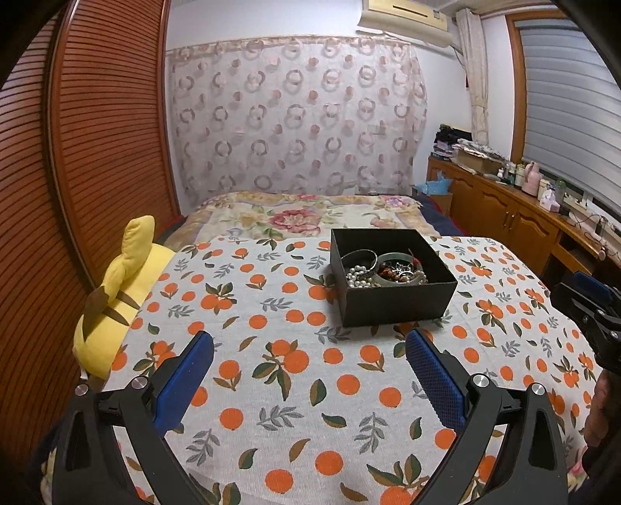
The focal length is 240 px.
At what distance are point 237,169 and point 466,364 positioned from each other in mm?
2148

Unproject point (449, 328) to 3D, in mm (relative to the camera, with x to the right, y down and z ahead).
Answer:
(166, 76, 244)

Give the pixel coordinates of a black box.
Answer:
(392, 280)

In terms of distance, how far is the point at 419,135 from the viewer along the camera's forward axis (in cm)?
183.7

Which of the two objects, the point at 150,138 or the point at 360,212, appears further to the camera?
the point at 360,212

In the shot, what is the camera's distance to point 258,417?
0.169 meters

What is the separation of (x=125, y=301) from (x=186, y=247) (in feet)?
0.677

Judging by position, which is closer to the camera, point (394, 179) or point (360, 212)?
point (360, 212)

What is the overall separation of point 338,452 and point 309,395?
0.060m

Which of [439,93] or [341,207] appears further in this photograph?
[439,93]

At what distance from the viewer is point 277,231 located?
3.451 feet

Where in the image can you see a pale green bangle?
(395, 258)

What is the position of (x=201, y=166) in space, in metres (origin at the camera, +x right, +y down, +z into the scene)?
(-0.989, -0.891, 1.880)

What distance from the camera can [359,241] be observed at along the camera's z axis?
331 millimetres

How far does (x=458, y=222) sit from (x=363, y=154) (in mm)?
1025

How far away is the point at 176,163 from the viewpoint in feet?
5.975

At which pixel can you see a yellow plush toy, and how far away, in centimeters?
[120, 295], 40.2 centimeters

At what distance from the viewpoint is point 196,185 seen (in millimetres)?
1970

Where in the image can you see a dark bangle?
[358,258]

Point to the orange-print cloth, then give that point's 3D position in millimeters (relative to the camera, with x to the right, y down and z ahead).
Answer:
(271, 373), at (-36, 102, 207)

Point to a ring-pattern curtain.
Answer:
(294, 113)

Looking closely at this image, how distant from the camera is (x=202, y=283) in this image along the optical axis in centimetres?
31.4

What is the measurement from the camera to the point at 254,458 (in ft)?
0.447
